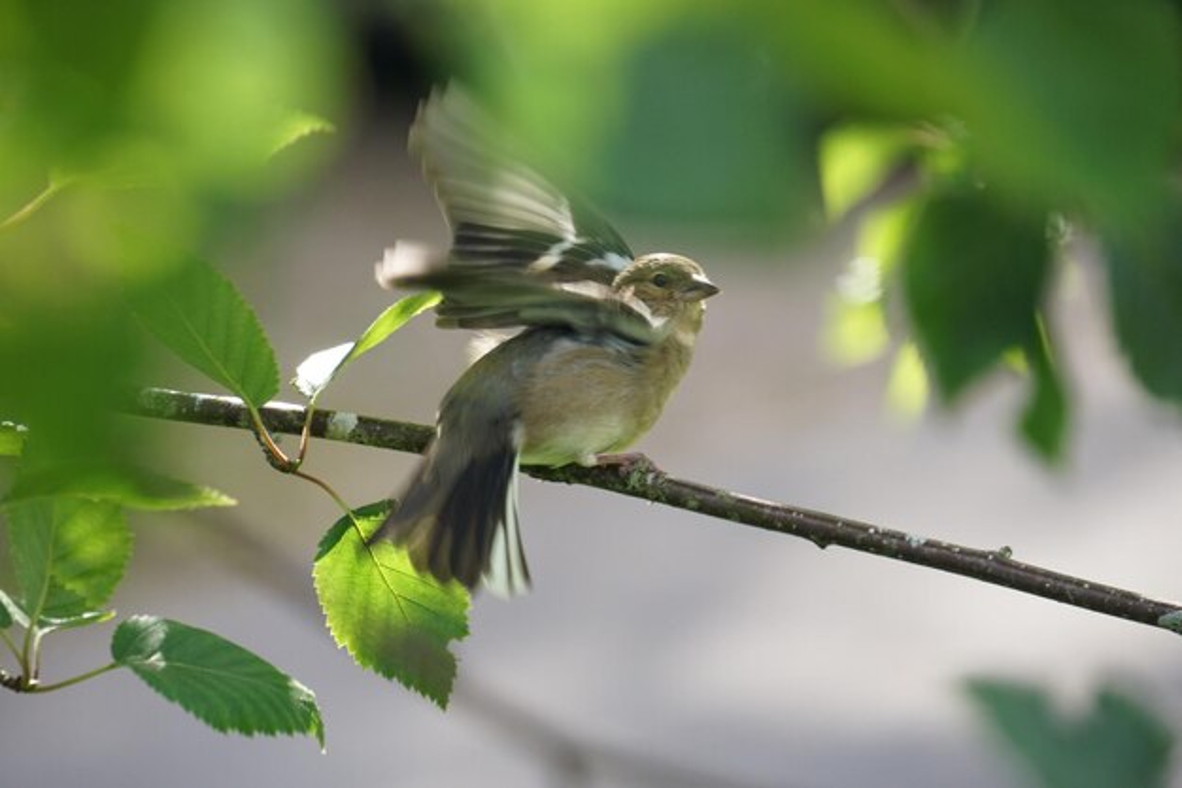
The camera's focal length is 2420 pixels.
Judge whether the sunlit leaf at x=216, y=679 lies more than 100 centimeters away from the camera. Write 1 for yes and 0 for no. 0
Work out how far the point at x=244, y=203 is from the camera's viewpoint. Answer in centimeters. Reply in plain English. Roughly 39.9 centimeters from the viewpoint.
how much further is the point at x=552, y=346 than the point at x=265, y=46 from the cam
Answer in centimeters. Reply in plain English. 63.1 centimeters.
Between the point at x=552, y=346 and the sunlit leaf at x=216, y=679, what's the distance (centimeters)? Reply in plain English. I get 31.1 centimeters.
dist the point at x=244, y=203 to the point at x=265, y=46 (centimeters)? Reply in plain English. About 2.6 centimeters apart.
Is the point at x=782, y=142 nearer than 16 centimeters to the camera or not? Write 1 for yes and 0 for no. 0
